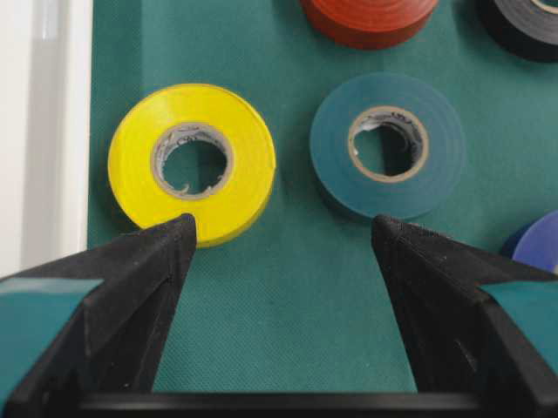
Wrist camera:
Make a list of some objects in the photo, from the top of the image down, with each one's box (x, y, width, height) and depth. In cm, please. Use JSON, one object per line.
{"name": "red tape roll", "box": [300, 0, 138, 49], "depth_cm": 26.3}
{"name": "black tape roll", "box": [477, 0, 81, 62], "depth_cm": 26.4}
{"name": "white plastic tray", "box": [0, 0, 92, 277], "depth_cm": 27.3}
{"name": "blue tape roll", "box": [310, 73, 156, 146], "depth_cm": 25.2}
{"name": "yellow tape roll", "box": [108, 84, 168, 163], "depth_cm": 24.9}
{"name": "blue tape roll", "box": [512, 211, 46, 62], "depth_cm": 24.1}

